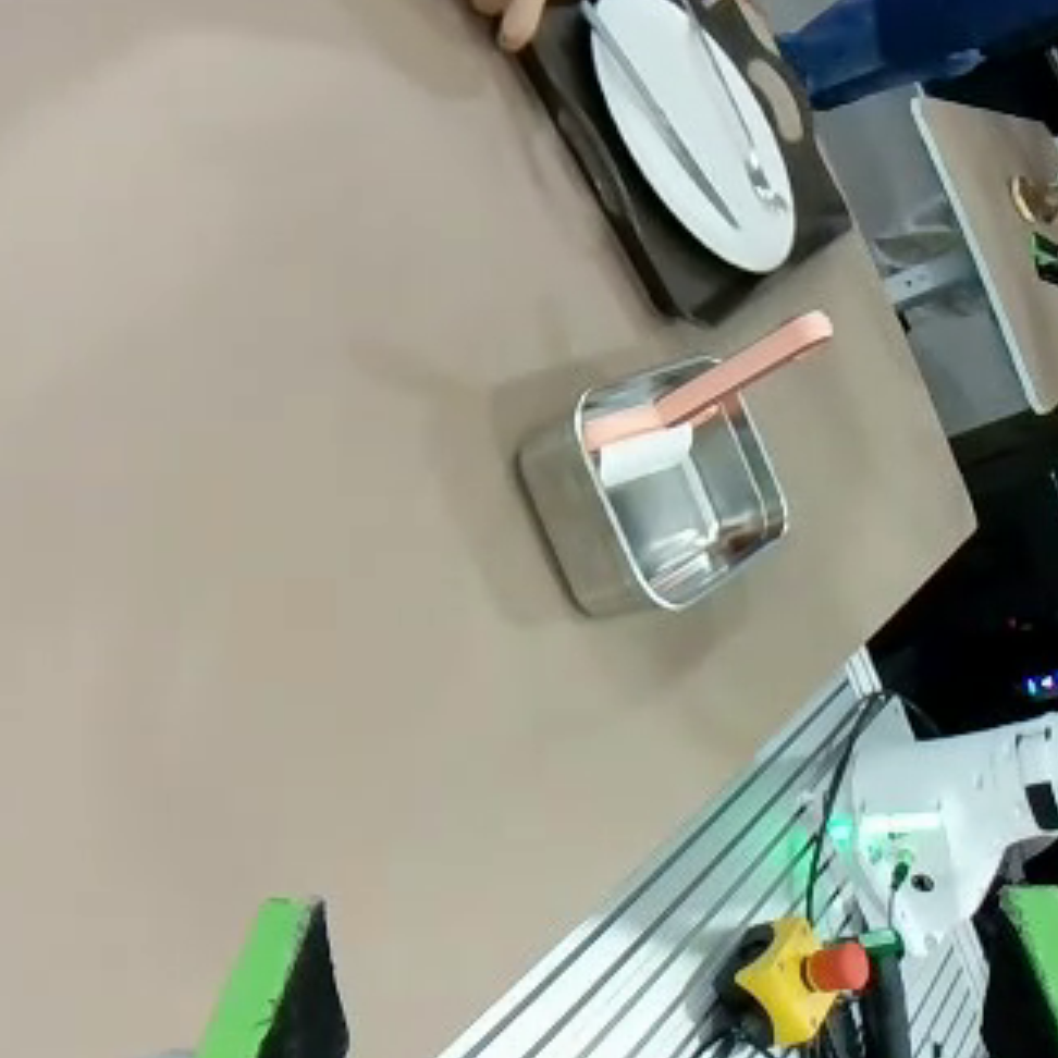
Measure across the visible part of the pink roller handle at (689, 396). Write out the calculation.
Actual size ≈ 14.2 cm
Opposite edges: (590, 446), (829, 327)
Apparent size = √((829 − 590)² + (446 − 327)²) = 267 px
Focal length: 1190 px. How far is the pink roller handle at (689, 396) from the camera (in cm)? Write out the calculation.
Depth = focal length × actual size ÷ apparent size = 1190 × 14.2 ÷ 267 = 63.3 cm
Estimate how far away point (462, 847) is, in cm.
54.0
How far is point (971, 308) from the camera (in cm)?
202.9
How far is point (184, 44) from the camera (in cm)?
51.7
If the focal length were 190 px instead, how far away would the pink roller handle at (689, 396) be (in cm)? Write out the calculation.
Depth = focal length × actual size ÷ apparent size = 190 × 14.2 ÷ 267 = 10.1 cm
